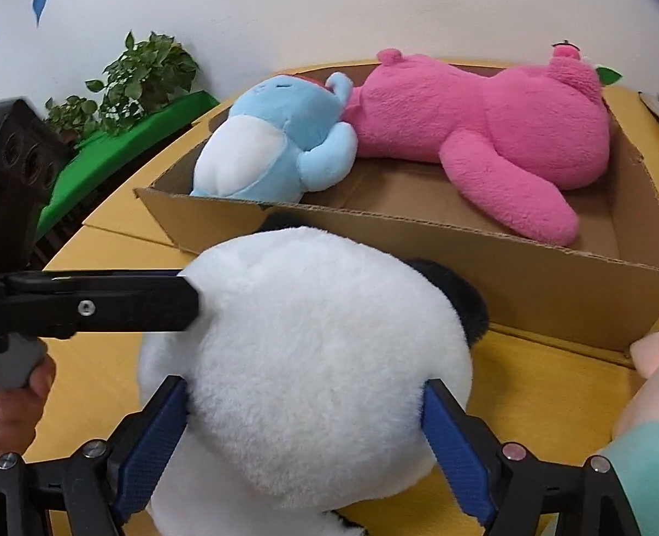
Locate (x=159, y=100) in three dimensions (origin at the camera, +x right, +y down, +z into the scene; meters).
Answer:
(-0.628, -0.644, 1.030)

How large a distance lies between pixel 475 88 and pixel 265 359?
11.77 inches

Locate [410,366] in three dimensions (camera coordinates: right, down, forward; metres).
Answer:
(0.031, 0.037, 0.120)

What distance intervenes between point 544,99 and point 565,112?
2.3 cm

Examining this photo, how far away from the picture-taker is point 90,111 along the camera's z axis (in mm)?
1340

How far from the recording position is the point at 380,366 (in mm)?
118

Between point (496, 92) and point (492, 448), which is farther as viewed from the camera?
point (496, 92)

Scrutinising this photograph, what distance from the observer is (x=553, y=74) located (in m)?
0.21

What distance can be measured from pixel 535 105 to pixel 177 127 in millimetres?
1257

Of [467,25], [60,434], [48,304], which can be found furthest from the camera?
[467,25]

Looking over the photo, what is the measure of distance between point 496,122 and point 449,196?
85 mm

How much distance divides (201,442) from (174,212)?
226 mm

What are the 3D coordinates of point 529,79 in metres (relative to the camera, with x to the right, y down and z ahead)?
(0.186, -0.172, 0.229)

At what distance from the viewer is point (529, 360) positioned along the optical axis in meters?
0.17

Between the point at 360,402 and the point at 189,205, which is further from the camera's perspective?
the point at 189,205

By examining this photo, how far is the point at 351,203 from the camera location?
32.1 centimetres

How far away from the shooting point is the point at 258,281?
12.4cm

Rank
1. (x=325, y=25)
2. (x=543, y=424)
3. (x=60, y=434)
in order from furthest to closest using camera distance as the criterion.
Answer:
(x=325, y=25)
(x=60, y=434)
(x=543, y=424)

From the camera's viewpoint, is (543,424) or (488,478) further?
(543,424)

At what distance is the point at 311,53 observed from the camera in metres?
0.89

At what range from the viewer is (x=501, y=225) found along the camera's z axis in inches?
10.11

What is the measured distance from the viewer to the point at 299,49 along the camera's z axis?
35.36 inches

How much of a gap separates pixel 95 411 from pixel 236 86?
1201 millimetres
